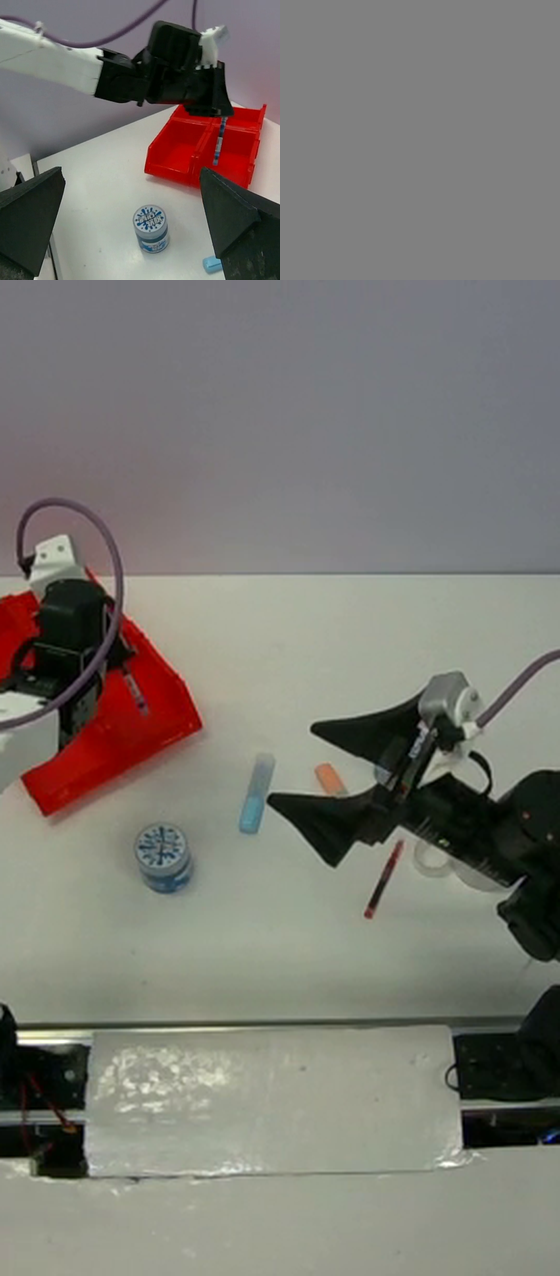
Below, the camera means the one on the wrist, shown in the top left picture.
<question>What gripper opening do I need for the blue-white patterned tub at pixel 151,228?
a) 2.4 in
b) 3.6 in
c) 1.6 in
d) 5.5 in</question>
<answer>a</answer>
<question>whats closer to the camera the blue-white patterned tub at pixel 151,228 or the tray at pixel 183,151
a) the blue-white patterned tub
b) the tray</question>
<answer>a</answer>
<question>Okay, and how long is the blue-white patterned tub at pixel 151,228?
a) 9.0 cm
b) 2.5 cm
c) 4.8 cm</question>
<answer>a</answer>
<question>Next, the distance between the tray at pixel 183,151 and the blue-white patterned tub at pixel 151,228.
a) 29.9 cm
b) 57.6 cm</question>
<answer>a</answer>
